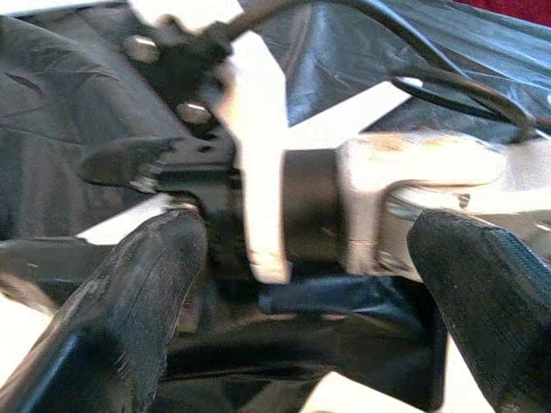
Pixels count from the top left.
Depth of the spot at pixel x=356, y=224 from the viewer in centimetres? Return JSON.
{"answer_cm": 11.7}

How far apart are the spot at pixel x=237, y=274 and the spot at pixel x=373, y=327 in real space, point to point in centimetres? Return JSON.
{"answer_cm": 8.0}

Between the spot at pixel x=458, y=237 and the spot at pixel x=120, y=285, what's the distance in centimetres? Return JSON.
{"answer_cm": 7.1}

From where this photo was taken, how far away is the spot at pixel x=120, y=285 in centimetres? Return JSON.
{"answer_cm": 6.1}

